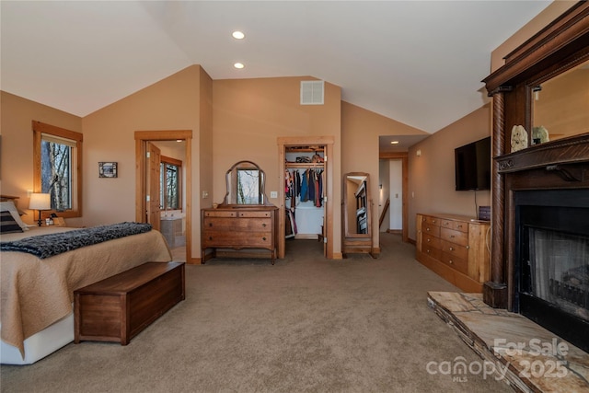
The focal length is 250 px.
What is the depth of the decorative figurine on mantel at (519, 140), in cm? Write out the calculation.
Endpoints: (518, 124), (518, 151)
True size ≈ 19.7 cm
Size in the image = 151 − 124 = 27 px
Distance = focal length × true size ÷ size in the image = 250 × 19.7 ÷ 27 = 182.4 cm
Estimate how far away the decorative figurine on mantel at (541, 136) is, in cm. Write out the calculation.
Endpoints: (540, 125), (540, 143)
True size ≈ 12.8 cm
Size in the image = 143 − 125 = 18 px
Distance = focal length × true size ÷ size in the image = 250 × 12.8 ÷ 18 = 177.8 cm
